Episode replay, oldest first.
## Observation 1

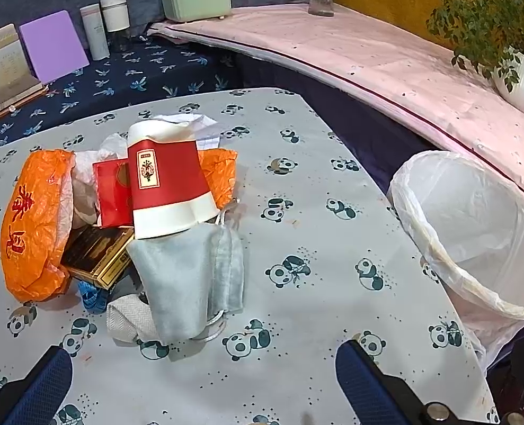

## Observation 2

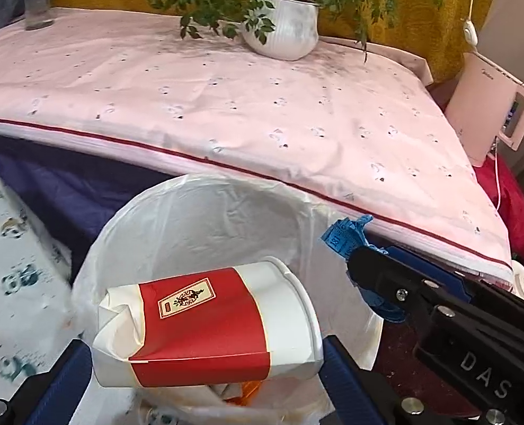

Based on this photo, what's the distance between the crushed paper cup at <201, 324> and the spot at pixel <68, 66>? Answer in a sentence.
In the real scene, the crushed paper cup at <201, 324> and the spot at pixel <68, 66> are separated by 568 mm, point to point.
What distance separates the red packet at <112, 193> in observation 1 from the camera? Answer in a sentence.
The distance from the camera to the red packet at <112, 193> in observation 1 is 247 mm.
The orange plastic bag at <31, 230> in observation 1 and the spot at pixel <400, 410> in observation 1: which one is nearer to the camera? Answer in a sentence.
Of the orange plastic bag at <31, 230> in observation 1 and the spot at pixel <400, 410> in observation 1, the camera is closer to the spot at pixel <400, 410> in observation 1.
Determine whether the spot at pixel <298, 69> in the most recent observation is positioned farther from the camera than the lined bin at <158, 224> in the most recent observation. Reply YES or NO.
YES.
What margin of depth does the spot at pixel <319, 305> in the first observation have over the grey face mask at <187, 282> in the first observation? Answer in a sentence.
The spot at pixel <319, 305> in the first observation is more remote from the camera than the grey face mask at <187, 282> in the first observation by 38 mm.
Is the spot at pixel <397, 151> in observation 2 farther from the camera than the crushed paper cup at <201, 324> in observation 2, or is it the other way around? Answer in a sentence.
Between the spot at pixel <397, 151> in observation 2 and the crushed paper cup at <201, 324> in observation 2, the one lying at greater depth is the spot at pixel <397, 151> in observation 2.
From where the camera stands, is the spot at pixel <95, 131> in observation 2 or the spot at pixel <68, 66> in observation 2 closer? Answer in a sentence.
Between the spot at pixel <95, 131> in observation 2 and the spot at pixel <68, 66> in observation 2, the one more in the foreground is the spot at pixel <95, 131> in observation 2.
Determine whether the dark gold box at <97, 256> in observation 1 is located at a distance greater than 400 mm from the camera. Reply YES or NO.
NO.
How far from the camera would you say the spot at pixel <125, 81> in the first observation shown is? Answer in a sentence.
Measured from the camera, the spot at pixel <125, 81> in the first observation shown is 685 mm away.
